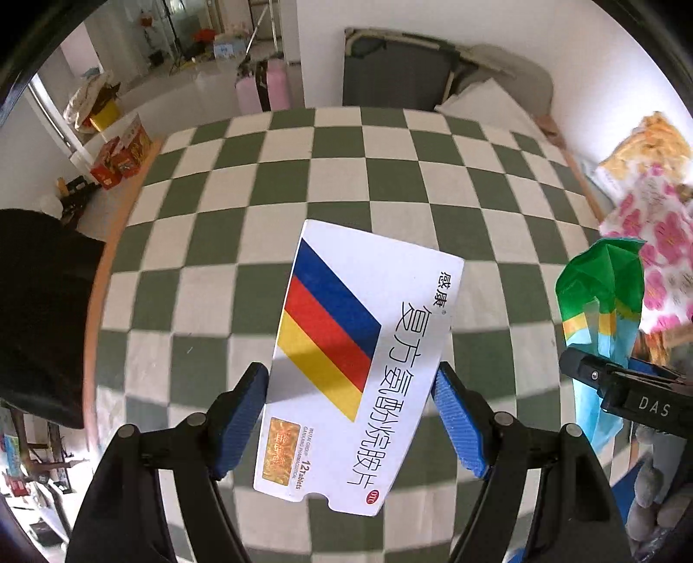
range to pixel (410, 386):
10.6 cm
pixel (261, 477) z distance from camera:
10.4 cm
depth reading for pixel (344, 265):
10.8 cm
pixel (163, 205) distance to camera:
30.1 cm
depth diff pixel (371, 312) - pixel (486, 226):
-18.6 cm
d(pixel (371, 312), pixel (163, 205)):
36.8 cm
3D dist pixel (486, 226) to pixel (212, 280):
33.7 cm
